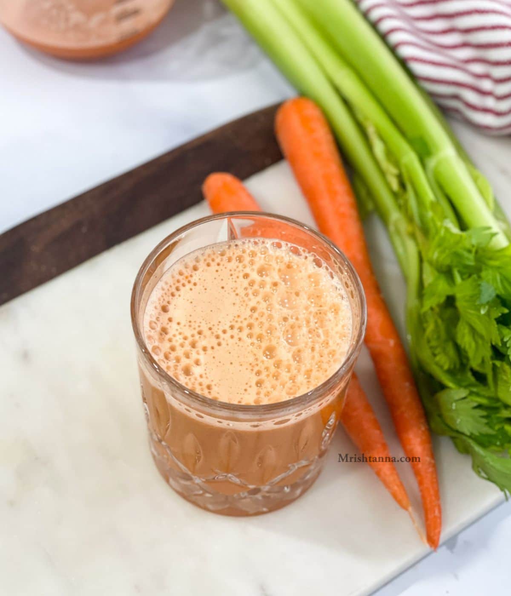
> Actual length of the slender orange carrot at <347, 233>, please. A rough figure will do.
Approx. 213 mm
> From this photo, how wide is the orange juice foam at <249, 320>? A rough figure will do.
Approx. 76 mm
> Need depth of the orange juice foam at <249, 320> from the camera. A rough figure will do.
Approx. 404 mm
> distance from camera to the drinking glass at <236, 431>? A rough figure will do.
Approx. 382 mm
